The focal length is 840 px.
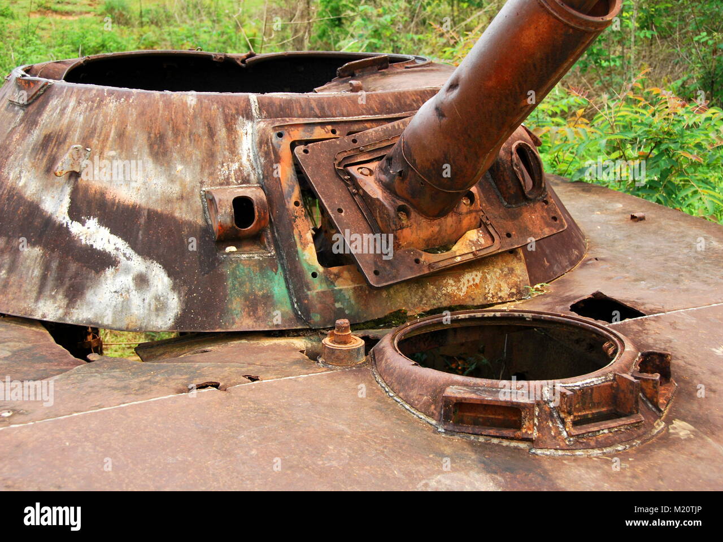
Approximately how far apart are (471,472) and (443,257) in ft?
4.59

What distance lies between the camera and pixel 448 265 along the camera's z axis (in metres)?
3.65

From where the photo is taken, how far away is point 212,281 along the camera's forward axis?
353 centimetres

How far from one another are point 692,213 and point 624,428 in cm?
462

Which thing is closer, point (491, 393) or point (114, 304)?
point (491, 393)

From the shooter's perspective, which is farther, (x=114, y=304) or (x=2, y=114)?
(x=2, y=114)

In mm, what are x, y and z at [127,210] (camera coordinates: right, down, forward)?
(-1005, -261, 3626)

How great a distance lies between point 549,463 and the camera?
8.15 ft

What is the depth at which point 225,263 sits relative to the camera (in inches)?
140

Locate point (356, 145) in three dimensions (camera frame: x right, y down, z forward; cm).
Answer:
(-2, -56, 375)

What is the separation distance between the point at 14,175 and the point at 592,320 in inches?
105

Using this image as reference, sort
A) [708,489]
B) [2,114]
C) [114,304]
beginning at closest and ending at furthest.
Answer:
[708,489]
[114,304]
[2,114]

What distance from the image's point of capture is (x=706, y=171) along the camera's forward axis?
7074mm

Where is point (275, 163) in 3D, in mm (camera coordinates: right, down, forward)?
(-379, -473, 3704)

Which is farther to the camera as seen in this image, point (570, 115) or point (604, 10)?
point (570, 115)

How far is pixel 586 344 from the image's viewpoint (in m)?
3.41

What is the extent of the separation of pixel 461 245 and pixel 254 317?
96cm

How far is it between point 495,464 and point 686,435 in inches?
26.0

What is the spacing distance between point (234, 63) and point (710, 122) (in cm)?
393

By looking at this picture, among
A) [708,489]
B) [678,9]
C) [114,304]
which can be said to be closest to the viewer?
[708,489]

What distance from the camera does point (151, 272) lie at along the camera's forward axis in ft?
11.6

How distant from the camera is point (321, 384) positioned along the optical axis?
9.79 ft

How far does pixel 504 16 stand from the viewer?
267cm
